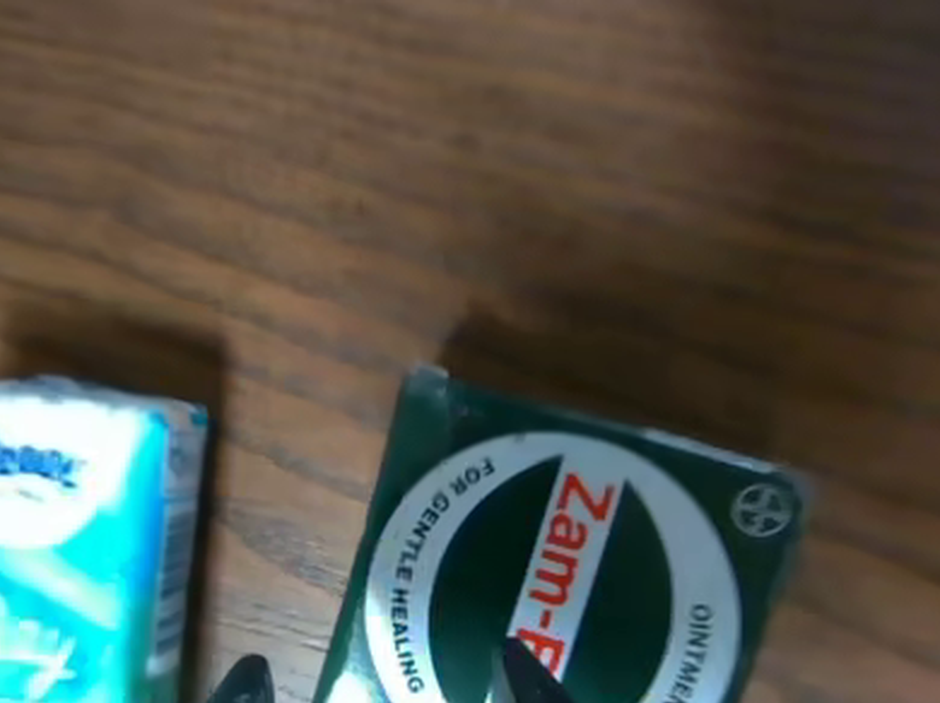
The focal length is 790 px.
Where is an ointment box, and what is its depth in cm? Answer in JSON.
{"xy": [632, 554], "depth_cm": 11.9}
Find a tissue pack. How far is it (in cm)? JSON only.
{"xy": [30, 591], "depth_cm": 13.5}
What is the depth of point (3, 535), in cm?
13.6
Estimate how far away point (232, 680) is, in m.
0.085
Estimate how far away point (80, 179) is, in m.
0.167
